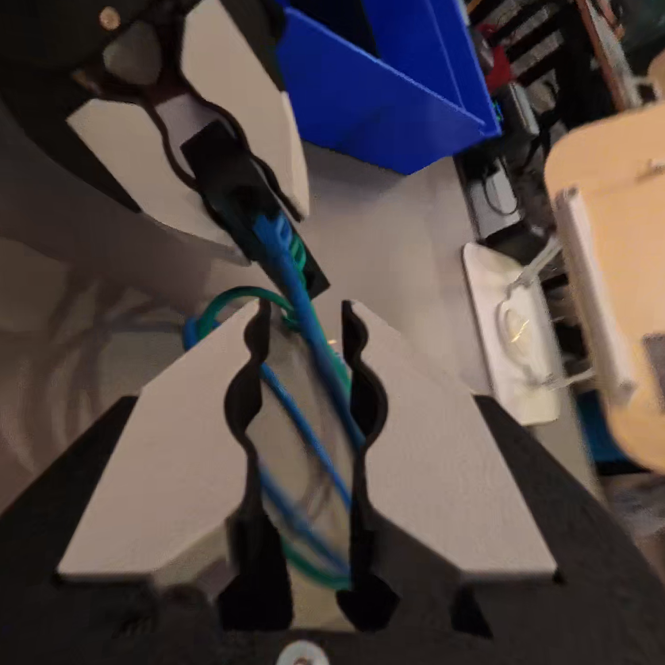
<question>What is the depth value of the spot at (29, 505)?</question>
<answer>6.9 cm</answer>
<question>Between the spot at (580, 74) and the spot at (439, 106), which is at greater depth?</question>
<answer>The spot at (580, 74)</answer>
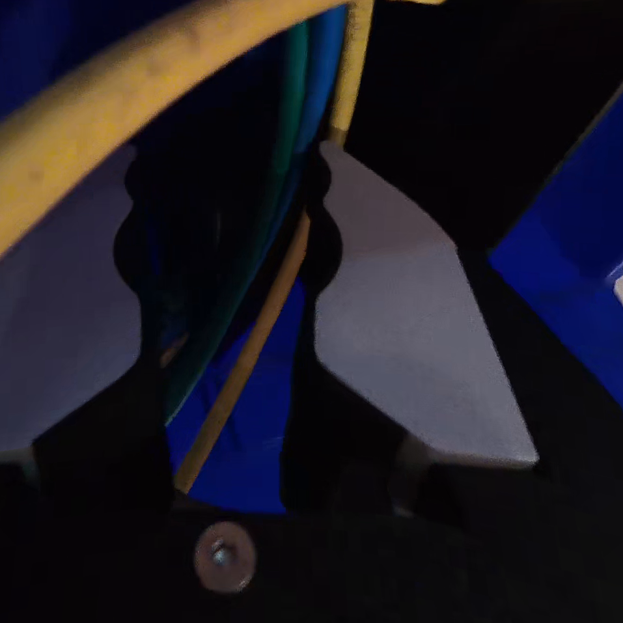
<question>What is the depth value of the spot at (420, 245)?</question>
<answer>9.7 cm</answer>
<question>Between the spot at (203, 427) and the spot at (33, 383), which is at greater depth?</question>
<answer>The spot at (203, 427)</answer>
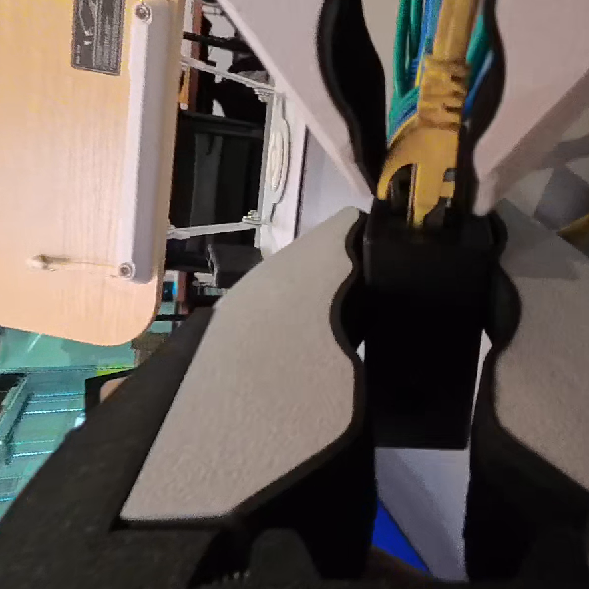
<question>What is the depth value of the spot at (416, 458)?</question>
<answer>25.1 cm</answer>
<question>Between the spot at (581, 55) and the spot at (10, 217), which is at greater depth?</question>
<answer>The spot at (10, 217)</answer>
